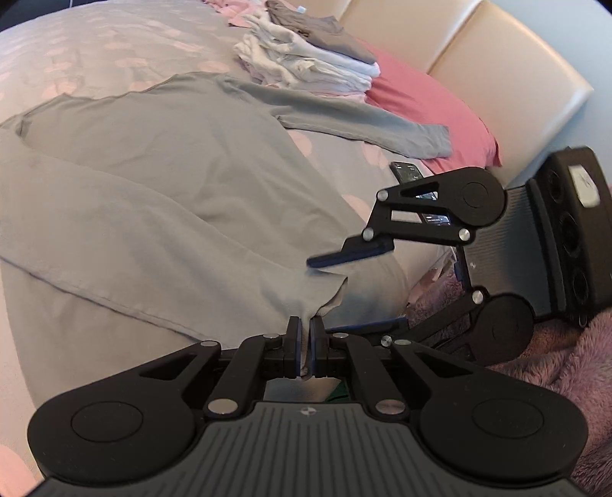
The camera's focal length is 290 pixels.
The surface at (410, 125) is at a depth of 558 mm.
Between the surface at (496, 339) and the surface at (63, 270), the one closer to the camera is the surface at (496, 339).
Comparing the surface at (245, 96) and the surface at (499, 225), the smaller distance from the camera belongs to the surface at (499, 225).
Along the camera's viewing axis, the surface at (166, 309) is 207 mm out.
Along the camera's viewing axis, the surface at (236, 215) is 287 mm out.
